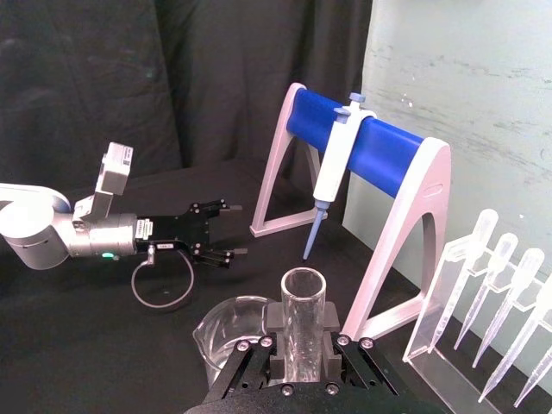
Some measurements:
### Say the depth of the spot at pixel (149, 43). I need it in cm.
Somewhere near 69.5 centimetres.

### Between the spot at pixel (15, 116) and the spot at pixel (149, 43), how far is it, in cm?
I'd say 30.2 centimetres.

### how far away is the spot at pixel (154, 197) from the spot at pixel (398, 73)
I need it in cm.
It comes to 63.8 centimetres.

